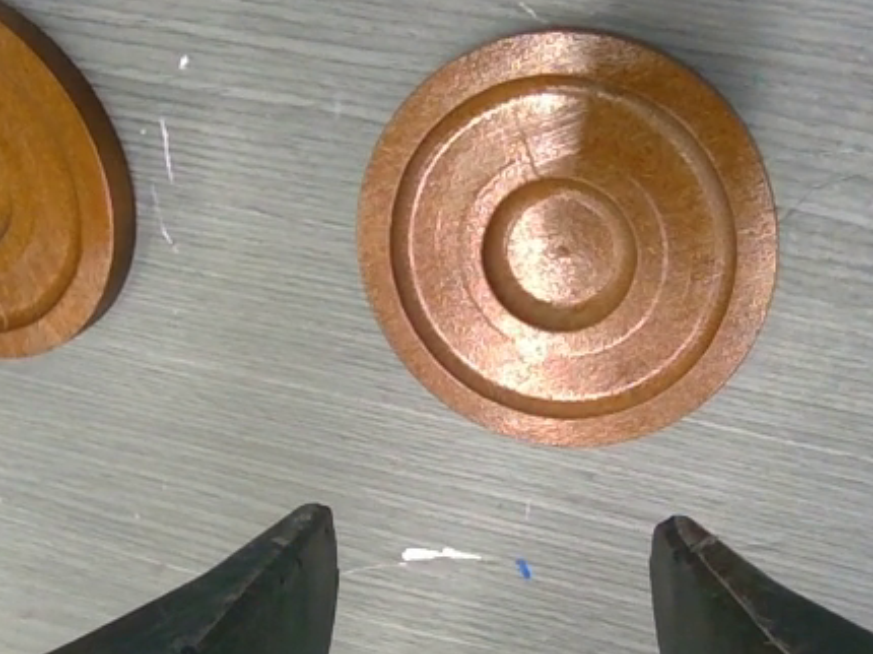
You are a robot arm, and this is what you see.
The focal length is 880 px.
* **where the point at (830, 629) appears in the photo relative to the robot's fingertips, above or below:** below
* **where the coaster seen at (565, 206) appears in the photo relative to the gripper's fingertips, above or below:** above
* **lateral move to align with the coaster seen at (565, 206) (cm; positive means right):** 1.8
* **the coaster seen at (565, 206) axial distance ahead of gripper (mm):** 105
